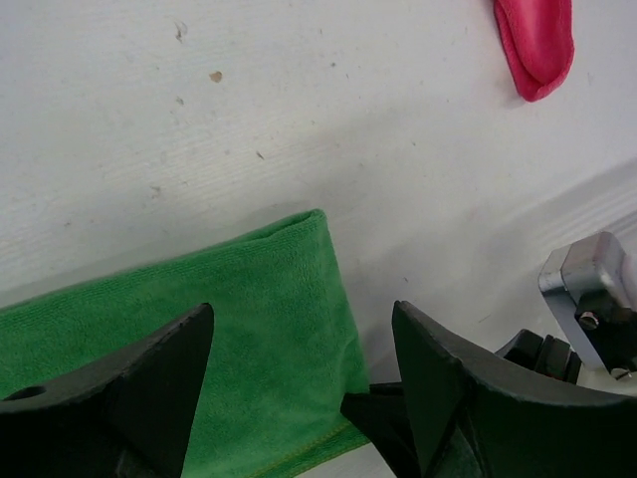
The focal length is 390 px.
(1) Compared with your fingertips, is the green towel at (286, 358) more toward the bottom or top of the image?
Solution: Bottom.
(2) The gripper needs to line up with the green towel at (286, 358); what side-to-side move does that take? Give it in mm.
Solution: Left: 14 millimeters.
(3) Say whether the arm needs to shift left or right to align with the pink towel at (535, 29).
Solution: Right.
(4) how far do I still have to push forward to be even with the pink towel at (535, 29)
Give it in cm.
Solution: 21.5 centimeters.
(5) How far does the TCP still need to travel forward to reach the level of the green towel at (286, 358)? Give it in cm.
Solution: 1.8 centimeters.
